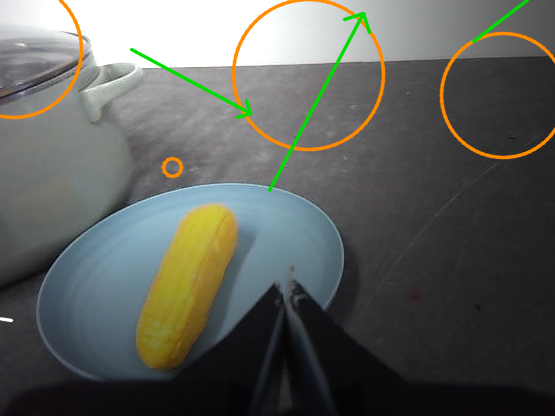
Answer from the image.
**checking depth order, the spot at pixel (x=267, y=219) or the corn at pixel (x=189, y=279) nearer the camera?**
The corn at pixel (x=189, y=279) is in front.

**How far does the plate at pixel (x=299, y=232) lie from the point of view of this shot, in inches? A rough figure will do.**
Roughly 14 inches from the viewpoint.

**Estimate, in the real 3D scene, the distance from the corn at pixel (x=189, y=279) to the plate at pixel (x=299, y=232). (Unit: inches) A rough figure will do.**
4 inches or so.

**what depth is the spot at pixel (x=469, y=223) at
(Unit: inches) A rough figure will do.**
That's 14 inches.

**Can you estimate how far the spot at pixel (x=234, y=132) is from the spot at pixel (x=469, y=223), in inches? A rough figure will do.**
It's about 12 inches.

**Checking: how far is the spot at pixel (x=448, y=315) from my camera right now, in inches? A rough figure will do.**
It's 11 inches away.

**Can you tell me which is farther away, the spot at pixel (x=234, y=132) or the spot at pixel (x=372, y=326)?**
Looks like the spot at pixel (x=234, y=132).

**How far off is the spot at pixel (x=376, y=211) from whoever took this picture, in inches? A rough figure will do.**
15 inches, roughly.

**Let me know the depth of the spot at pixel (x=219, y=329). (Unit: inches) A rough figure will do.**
It's 11 inches away.

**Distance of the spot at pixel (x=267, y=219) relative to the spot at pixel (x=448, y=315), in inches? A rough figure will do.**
The distance is about 6 inches.

